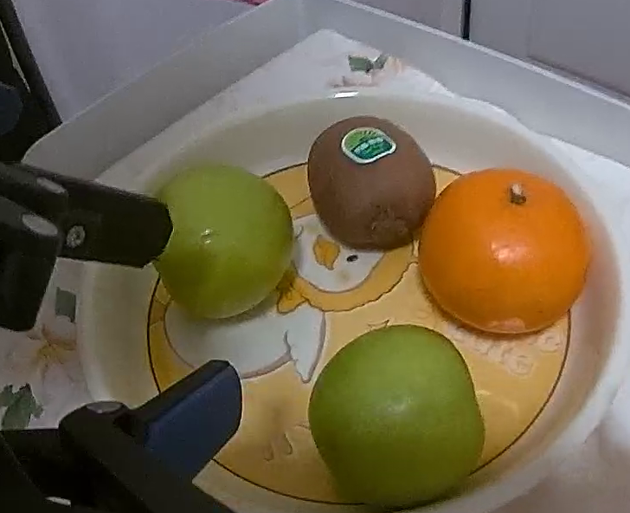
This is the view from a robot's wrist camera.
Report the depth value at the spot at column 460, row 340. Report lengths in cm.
22.9 cm
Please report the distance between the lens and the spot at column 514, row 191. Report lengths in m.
0.204 m
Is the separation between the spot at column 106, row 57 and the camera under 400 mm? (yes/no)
No
